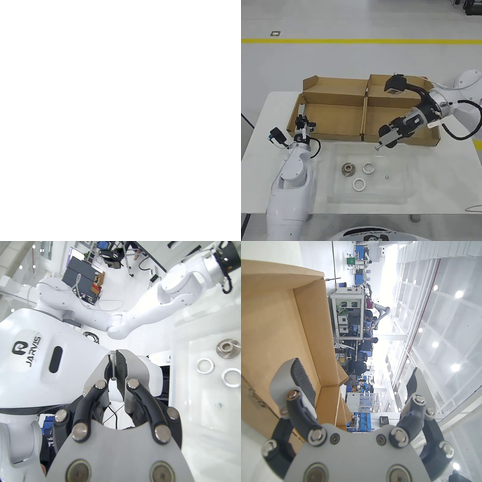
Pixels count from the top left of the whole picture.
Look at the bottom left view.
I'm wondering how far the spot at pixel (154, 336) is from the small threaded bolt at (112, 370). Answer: approx. 145.3 cm
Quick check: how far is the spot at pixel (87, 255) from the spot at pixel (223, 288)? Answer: approx. 518.7 cm
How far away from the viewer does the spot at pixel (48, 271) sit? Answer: approx. 440.5 cm
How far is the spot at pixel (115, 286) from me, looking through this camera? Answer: approx. 302.6 cm
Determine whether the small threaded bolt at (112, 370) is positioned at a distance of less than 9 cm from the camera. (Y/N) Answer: N
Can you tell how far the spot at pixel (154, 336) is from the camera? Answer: approx. 146.0 cm
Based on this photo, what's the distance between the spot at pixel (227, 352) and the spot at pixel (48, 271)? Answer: approx. 658.8 cm
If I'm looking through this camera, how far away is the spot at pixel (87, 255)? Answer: approx. 363.9 cm
